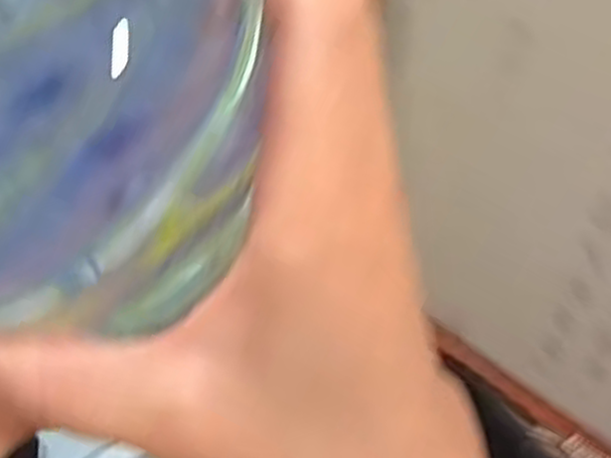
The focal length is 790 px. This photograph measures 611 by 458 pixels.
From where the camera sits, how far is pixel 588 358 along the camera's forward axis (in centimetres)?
48.4

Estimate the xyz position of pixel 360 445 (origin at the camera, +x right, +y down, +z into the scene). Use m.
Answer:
(0.011, 0.044, 0.160)

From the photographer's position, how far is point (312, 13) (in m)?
0.136

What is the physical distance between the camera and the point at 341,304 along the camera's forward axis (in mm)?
147

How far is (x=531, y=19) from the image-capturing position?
37.8cm

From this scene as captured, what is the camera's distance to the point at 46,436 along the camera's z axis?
0.829m

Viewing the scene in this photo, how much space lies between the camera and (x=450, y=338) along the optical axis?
56.9 cm

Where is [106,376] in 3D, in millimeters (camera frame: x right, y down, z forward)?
(-39, 29, 151)

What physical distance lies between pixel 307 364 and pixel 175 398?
27 millimetres

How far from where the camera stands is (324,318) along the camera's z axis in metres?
0.147

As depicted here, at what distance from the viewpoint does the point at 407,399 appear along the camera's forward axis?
161 millimetres

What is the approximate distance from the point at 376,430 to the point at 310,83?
0.232ft

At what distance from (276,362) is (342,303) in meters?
0.017

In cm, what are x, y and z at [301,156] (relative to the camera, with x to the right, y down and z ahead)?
(-0.1, -1.2, 14.0)

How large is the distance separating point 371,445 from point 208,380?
0.037 meters

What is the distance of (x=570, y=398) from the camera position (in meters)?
0.515
